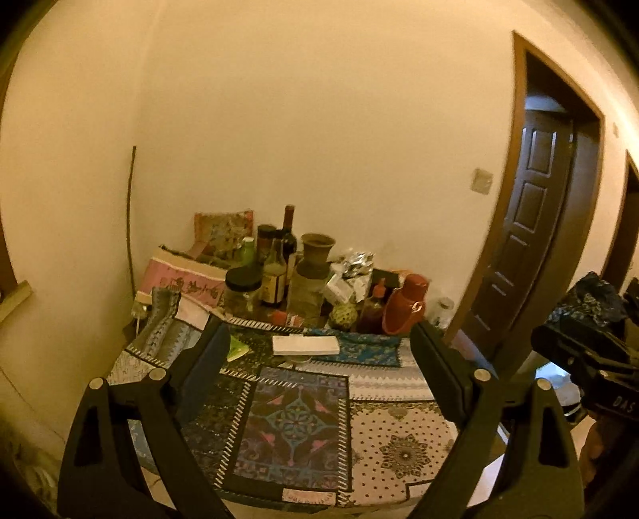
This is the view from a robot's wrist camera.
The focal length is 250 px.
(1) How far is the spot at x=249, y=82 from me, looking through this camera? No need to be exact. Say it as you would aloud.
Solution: sixty-one centimetres
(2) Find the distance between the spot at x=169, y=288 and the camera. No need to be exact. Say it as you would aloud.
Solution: fifty-four centimetres
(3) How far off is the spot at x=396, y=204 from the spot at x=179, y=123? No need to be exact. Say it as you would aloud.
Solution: eighty centimetres
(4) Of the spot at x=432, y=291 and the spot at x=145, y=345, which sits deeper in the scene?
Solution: the spot at x=432, y=291
